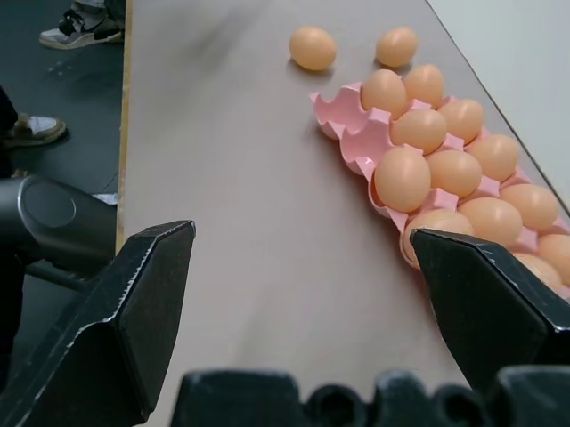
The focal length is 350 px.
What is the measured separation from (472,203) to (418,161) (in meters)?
0.052

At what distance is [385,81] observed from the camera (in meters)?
0.306

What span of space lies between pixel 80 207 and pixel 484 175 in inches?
16.86

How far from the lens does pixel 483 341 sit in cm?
7.2

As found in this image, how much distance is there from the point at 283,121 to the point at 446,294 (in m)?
0.258

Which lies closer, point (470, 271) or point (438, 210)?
point (470, 271)

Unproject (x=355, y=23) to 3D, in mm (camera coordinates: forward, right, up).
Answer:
(427, 91, 230)

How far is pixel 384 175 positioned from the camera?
0.248 meters

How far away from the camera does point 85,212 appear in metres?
0.422

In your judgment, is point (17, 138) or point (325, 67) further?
point (17, 138)

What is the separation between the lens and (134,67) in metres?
0.329

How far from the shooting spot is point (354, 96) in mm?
314

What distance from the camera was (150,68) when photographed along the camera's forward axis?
33.1cm

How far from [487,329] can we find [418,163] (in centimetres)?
19.3

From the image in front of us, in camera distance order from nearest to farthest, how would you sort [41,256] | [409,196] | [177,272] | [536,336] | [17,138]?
[536,336]
[177,272]
[409,196]
[41,256]
[17,138]

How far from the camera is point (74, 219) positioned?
1.338 feet

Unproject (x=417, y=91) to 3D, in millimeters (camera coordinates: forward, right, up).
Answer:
(319, 124, 110)

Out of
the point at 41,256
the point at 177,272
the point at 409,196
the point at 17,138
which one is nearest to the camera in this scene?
the point at 177,272

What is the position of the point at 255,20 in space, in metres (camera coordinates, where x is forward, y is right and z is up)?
(0.398, -0.029, 0.218)

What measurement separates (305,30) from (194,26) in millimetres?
124

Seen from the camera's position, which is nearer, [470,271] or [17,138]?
[470,271]

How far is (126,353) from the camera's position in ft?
0.191

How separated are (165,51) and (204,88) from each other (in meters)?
0.065
